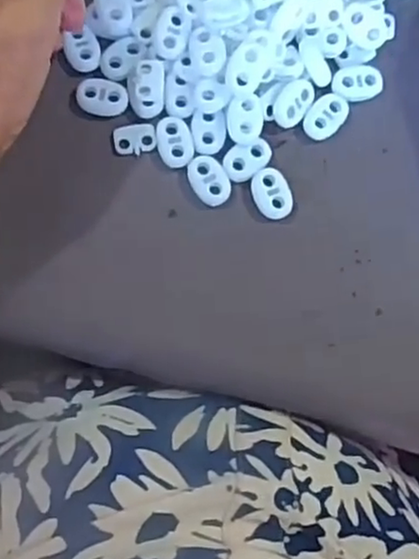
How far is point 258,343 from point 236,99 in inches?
4.09

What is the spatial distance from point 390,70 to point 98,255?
155 mm

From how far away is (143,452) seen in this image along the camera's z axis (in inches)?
10.16

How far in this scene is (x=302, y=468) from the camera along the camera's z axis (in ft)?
0.882

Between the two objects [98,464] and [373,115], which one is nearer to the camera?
[98,464]

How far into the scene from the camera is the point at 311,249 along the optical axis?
0.955ft

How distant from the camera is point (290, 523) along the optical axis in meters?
0.245

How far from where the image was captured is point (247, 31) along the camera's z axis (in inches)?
11.31

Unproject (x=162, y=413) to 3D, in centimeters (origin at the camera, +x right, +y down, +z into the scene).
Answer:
(-2.0, 5.7, 27.7)

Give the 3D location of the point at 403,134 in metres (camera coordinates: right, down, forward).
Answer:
(0.086, -0.065, 0.304)

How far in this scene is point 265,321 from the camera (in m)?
0.283

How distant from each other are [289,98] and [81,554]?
0.203 m

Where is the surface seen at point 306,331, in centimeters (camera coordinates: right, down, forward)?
(4.1, 2.2, 28.4)

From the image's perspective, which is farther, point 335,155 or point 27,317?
point 335,155

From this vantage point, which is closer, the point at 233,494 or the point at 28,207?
the point at 233,494

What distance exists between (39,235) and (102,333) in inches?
1.95

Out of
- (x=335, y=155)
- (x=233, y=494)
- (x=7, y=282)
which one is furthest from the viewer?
(x=335, y=155)

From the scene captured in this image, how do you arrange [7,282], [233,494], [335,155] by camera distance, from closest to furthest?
[233,494]
[7,282]
[335,155]

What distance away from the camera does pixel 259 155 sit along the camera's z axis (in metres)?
0.289

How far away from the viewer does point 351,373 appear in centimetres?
28.6

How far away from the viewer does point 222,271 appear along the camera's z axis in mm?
284

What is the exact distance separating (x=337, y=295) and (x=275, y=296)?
0.090 feet

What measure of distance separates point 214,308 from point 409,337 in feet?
0.280
